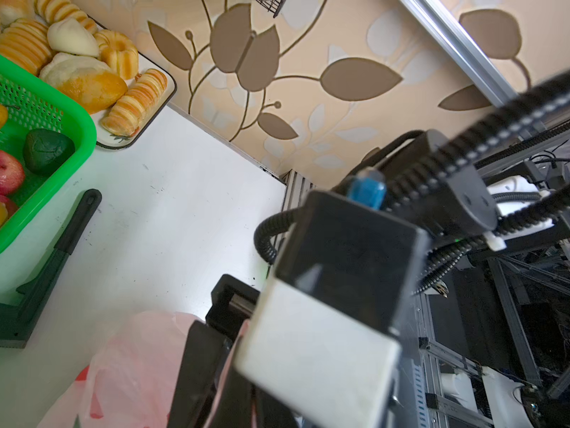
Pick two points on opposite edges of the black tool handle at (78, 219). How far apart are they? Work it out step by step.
True size ≈ 10.2 cm
Endpoints: (62, 250), (96, 189)
Size in pixels = √((96 - 62)² + (250 - 189)²) = 70 px
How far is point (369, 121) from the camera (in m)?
0.54
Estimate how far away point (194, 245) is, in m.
0.46
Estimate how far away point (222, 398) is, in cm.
6.4
